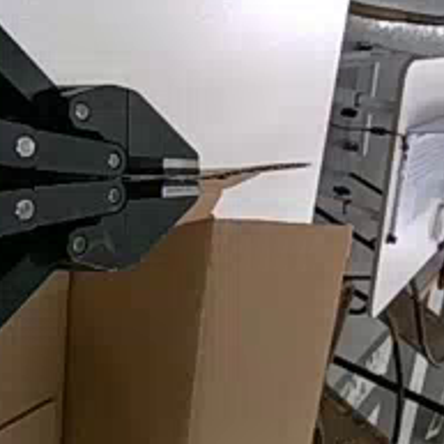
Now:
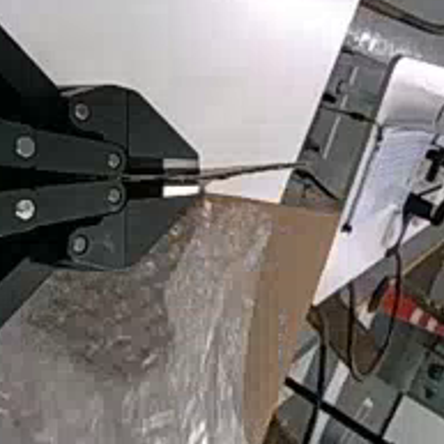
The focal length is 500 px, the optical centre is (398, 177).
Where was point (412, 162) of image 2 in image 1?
out of view
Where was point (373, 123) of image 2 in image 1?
[396, 134]
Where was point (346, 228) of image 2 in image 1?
[390, 239]
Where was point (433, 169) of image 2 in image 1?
out of view
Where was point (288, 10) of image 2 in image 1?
[266, 90]
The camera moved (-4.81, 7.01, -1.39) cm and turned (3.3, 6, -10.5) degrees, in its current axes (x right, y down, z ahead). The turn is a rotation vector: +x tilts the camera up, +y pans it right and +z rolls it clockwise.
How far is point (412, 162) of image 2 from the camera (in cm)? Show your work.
Same point in image 1: out of view, so can't triangulate
Depth by eye ~ 132.9 cm
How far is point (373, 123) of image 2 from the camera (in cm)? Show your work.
Same point in image 1: (396, 134)
Lens distortion: small
Corrected for the turn = (396, 134) rotated by (-3.3, -6, 10.5) degrees = (349, 158)
Parallax in y = 158 - 123 = 35 px
Pixels from centre = 158 - 177 = -19 px
Depth = (focal length * move down - pixels from centre * move ahead) / parallax = (500 * 7.01 - (-19) * (-1.39)) / 35 = (3505 - 26.41) / 35 = 3478.59 / 35 = 99.4 cm
